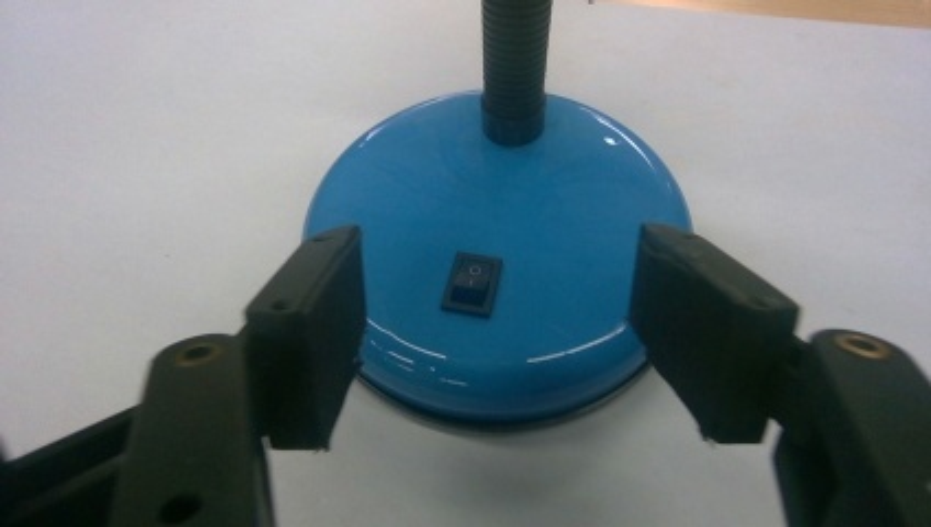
I'm wondering whether the small black switch is less wide than 3 centimetres. Write 1 for yes and 0 for no.
Answer:
1
Estimate the distance between the camera and the small black switch. Report lengths in cm. Write numbers in words.
Answer:
Fifteen centimetres
